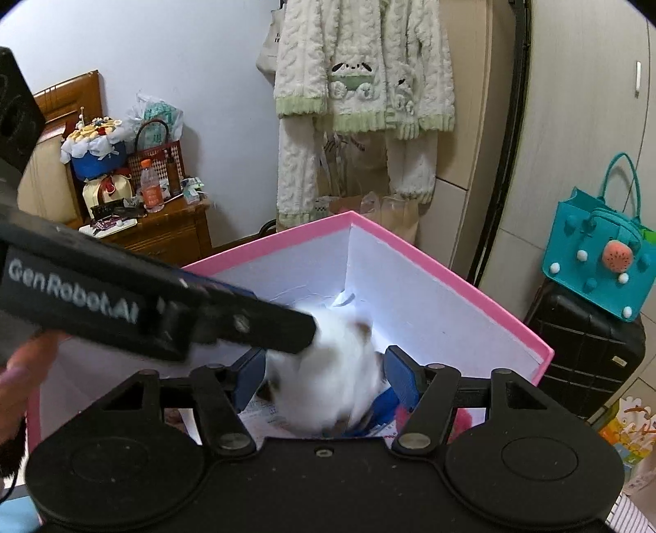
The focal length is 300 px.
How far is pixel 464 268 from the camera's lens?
1.168 metres

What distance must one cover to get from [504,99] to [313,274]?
1003 mm

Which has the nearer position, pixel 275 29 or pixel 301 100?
pixel 301 100

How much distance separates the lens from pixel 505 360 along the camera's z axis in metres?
0.177

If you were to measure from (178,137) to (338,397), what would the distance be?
1.155 metres

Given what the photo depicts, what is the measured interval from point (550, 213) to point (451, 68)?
1.684 ft

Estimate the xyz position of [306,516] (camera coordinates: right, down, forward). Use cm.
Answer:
(-0.3, 3.5, 3.7)

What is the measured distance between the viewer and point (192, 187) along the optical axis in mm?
947

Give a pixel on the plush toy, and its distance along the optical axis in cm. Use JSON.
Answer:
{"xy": [328, 381], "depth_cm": 13.9}

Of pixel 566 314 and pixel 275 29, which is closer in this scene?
pixel 566 314

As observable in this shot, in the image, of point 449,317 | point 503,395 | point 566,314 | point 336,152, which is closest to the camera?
point 503,395

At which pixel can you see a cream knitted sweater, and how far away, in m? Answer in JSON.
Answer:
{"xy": [361, 74], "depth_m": 0.630}

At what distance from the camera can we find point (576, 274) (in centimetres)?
52.3

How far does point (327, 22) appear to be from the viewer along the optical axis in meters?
0.527

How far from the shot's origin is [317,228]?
0.255 m

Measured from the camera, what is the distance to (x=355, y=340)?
0.144 meters

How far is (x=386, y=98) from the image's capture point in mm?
693

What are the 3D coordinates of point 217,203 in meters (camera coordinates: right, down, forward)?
(-0.483, -0.373, 1.314)

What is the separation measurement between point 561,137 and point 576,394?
2.194ft
